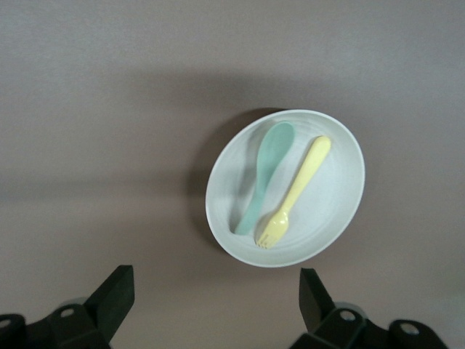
Operator: how much further does the gripper need to advance to be level with the spoon @ (x=278, y=139)
Give it in cm. No need to be exact.
Robot: 16
Operator: Looking at the image, is the plate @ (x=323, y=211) situated on the gripper's left or right?
Robot: right
Operator: The spoon @ (x=278, y=139) sits on which side of the fingers, left or right?
Robot: right
Operator: If the hand keeps moving straight where it points, how far until the fingertips are level with the plate? Give it in cm. No need to be exact.
Robot: 22
